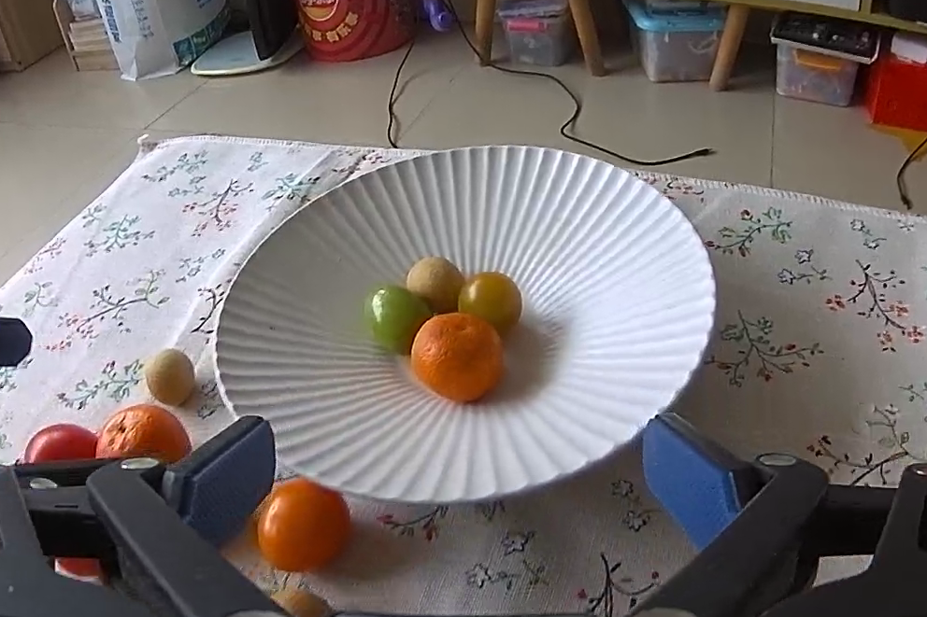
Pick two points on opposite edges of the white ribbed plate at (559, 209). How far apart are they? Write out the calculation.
Real size ≈ 20.2 cm
Edge pixels: (215, 348), (715, 303)
Size in pixels = √((715 - 215)² + (348 - 303)²) = 502 px
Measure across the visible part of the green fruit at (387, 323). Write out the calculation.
Real size ≈ 2.8 cm
Edge pixels: (375, 342), (410, 289)
Size in pixels = √((410 - 375)² + (342 - 289)²) = 64 px
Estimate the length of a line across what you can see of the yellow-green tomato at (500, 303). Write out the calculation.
Real size ≈ 2.7 cm
Edge pixels: (466, 283), (521, 315)
Size in pixels = √((521 - 466)² + (315 - 283)²) = 64 px
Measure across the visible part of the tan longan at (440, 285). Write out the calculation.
Real size ≈ 2.6 cm
Edge pixels: (414, 263), (457, 299)
Size in pixels = √((457 - 414)² + (299 - 263)²) = 56 px
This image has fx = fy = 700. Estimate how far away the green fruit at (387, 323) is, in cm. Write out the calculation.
Distance from the camera = focal length · real size / size in pixels = 700 · 2.8 / 64 = 30.6 cm
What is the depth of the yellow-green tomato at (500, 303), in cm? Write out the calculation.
Distance from the camera = focal length · real size / size in pixels = 700 · 2.7 / 64 = 29.5 cm
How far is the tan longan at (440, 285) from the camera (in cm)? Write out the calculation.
Distance from the camera = focal length · real size / size in pixels = 700 · 2.6 / 56 = 32.5 cm
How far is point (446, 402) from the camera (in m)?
0.283
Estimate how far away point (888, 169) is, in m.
0.919
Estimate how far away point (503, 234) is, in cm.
34.2
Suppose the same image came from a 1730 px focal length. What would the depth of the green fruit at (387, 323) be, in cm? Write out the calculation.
Distance from the camera = focal length · real size / size in pixels = 1730 · 2.8 / 64 = 75.7 cm
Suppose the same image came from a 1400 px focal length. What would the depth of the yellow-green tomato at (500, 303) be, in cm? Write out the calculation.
Distance from the camera = focal length · real size / size in pixels = 1400 · 2.7 / 64 = 59.1 cm
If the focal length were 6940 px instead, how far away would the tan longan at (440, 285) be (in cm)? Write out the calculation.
Distance from the camera = focal length · real size / size in pixels = 6940 · 2.6 / 56 = 322.2 cm
